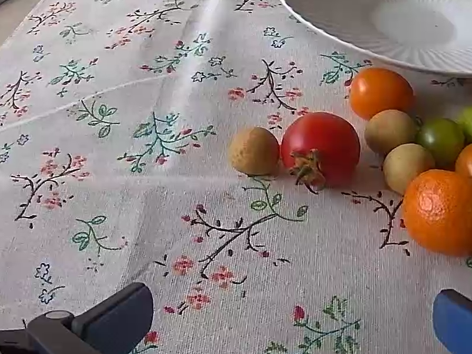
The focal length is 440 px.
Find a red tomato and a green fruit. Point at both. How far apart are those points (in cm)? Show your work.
Red tomato: at (321, 146), depth ≈ 20.5 cm
Green fruit: at (441, 136), depth ≈ 22.0 cm
Gap in the image plane ≈ 6.5 cm
Depth gap = 22.0 - 20.5 = 1.5 cm
Straight-line distance = √(gap in the image plane² + depth gap²) = √(6.5² + 1.5²) = 6.7 cm
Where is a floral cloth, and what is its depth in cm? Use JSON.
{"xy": [79, 173], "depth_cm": 23.4}
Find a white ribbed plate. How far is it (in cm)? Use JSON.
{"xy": [412, 0], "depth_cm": 32.5}
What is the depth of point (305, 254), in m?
0.203
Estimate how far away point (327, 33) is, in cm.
23.9
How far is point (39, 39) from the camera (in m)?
0.319
